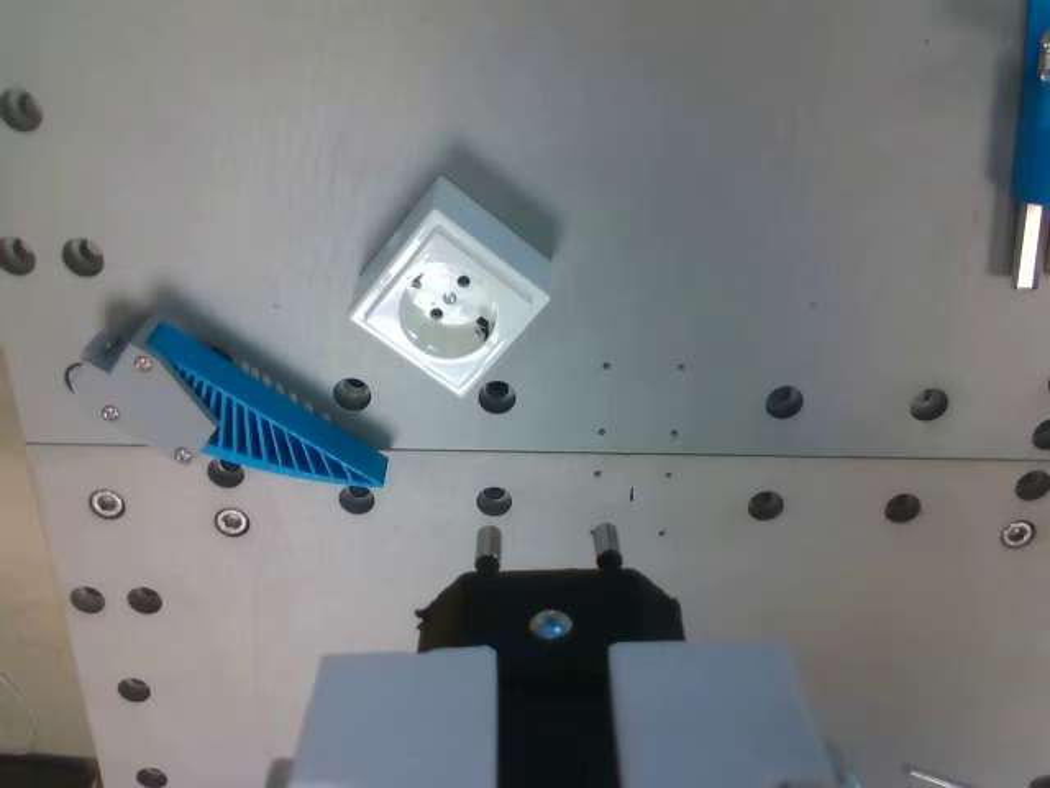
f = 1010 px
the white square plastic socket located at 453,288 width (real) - 2.6 inches.
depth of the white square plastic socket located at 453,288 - 16.5 inches.
